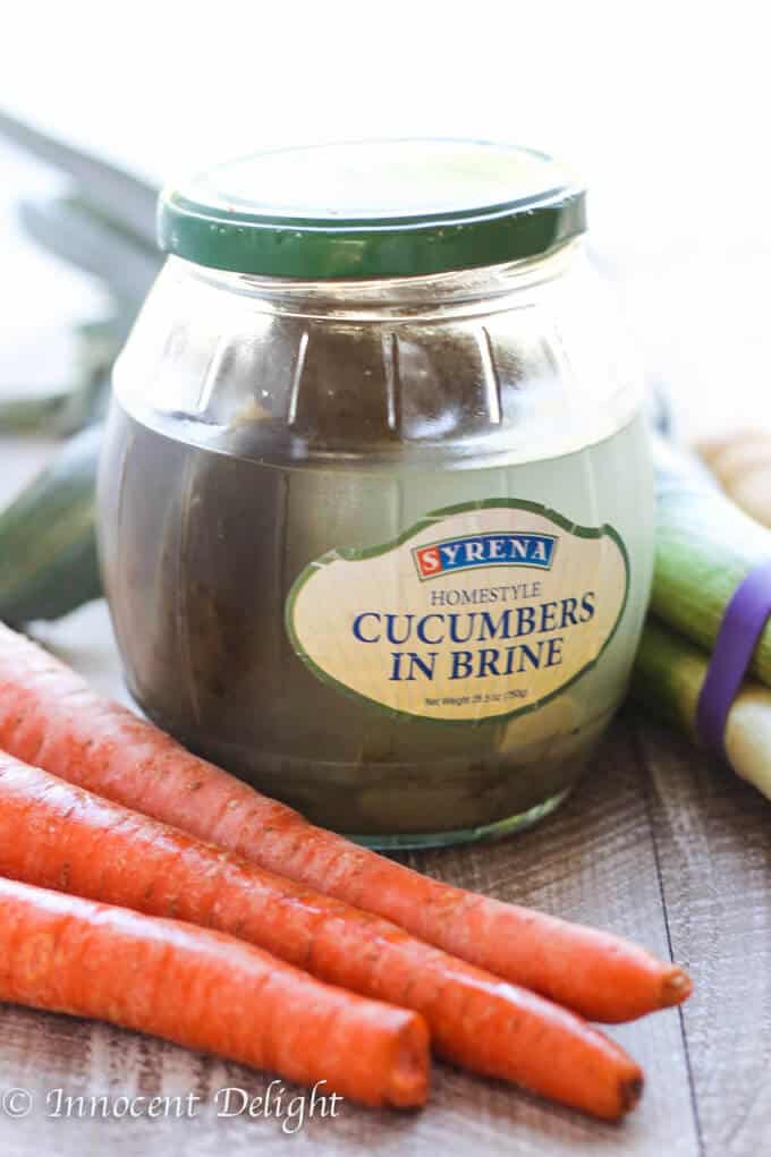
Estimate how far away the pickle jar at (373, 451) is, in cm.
50.8
